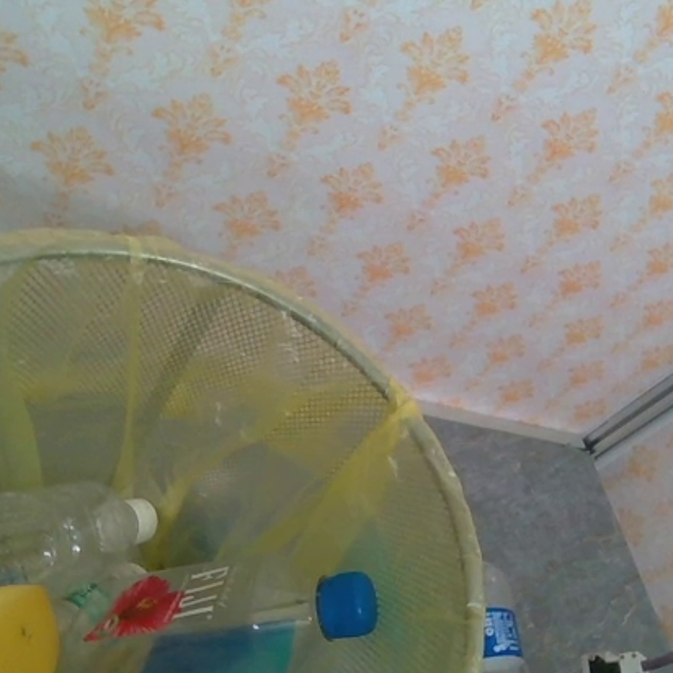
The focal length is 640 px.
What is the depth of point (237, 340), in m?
0.332
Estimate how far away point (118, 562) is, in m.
0.397
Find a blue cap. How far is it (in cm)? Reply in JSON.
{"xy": [348, 603], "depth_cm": 30.7}
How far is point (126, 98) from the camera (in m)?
0.458
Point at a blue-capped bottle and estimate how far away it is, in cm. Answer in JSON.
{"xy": [206, 628], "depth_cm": 30.9}
